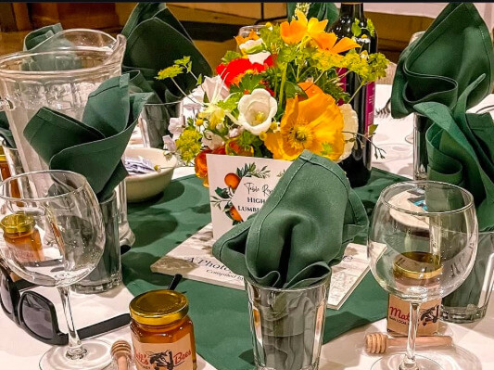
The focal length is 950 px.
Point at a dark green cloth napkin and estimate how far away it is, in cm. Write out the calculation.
Pixel: (297, 228)
Edge pixels: (241, 274), (348, 182)
Size in pixels = √((348 − 241)² + (274 − 182)²) = 141 px
True size ≈ 14.2 cm
Depth = focal length × true size / size in pixels = 950 × 14.2 / 141 = 95.7 cm
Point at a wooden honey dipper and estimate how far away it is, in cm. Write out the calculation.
Pixel: (386, 341)
Edge pixels: (365, 344), (451, 340)
Size in pixels = √((451 − 365)² + (344 − 340)²) = 86 px
True size ≈ 9.2 cm
Depth = focal length × true size / size in pixels = 950 × 9.2 / 86 = 101.6 cm
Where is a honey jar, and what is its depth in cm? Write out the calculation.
Pixel: (414, 276)
Edge pixels: (407, 335), (419, 252)
Size in pixels = √((419 − 407)² + (335 − 252)²) = 84 px
True size ≈ 8.4 cm
Depth = focal length × true size / size in pixels = 950 × 8.4 / 84 = 95.0 cm
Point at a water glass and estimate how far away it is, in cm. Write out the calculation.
Pixel: (109, 254)
Edge pixels: (96, 293), (116, 192)
Size in pixels = √((116 − 96)² + (293 − 192)²) = 103 px
True size ≈ 12.2 cm
Depth = focal length × true size / size in pixels = 950 × 12.2 / 103 = 112.5 cm
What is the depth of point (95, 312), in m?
1.094
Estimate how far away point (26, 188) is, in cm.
101.6
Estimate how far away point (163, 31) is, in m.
1.441
